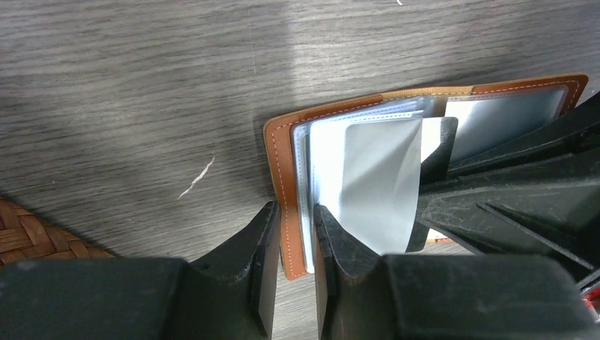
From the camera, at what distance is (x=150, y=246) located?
0.483 ft

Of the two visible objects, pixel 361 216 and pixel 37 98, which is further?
pixel 361 216

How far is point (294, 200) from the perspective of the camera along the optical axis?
0.516 feet

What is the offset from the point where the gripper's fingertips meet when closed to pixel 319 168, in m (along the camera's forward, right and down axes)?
(0.002, 0.013, -0.020)

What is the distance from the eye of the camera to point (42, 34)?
0.310 feet

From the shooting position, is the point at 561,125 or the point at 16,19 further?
the point at 561,125

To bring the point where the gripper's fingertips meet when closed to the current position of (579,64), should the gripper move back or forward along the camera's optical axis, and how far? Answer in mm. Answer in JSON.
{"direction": "forward", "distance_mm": 21}

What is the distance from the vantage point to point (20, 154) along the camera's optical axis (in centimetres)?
11.0

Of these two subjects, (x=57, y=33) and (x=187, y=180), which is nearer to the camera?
(x=57, y=33)

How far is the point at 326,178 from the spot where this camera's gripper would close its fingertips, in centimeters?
2.3

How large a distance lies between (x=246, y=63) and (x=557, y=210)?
0.146 meters

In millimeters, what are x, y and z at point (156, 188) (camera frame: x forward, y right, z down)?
(133, -63, 8)

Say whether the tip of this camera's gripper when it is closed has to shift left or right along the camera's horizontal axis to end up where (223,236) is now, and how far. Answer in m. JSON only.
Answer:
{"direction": "left", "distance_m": 0.036}

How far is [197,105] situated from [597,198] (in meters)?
0.165

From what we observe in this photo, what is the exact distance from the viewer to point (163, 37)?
0.343ft

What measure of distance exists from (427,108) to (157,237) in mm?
144

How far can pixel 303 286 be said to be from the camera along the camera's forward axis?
199 mm

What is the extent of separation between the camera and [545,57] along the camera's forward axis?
0.160m

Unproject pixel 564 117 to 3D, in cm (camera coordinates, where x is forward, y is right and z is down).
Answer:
(14.3, 12.5, -2.5)

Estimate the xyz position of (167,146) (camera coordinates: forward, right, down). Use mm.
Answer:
(125, -54, -10)

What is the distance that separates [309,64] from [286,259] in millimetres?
110

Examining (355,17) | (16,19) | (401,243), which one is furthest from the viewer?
(401,243)

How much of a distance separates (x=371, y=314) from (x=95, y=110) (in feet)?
0.381

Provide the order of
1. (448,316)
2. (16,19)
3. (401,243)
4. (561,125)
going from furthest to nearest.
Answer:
(401,243), (561,125), (16,19), (448,316)

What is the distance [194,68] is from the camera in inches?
4.44

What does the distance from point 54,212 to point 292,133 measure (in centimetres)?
10.4

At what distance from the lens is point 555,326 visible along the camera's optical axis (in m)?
0.030
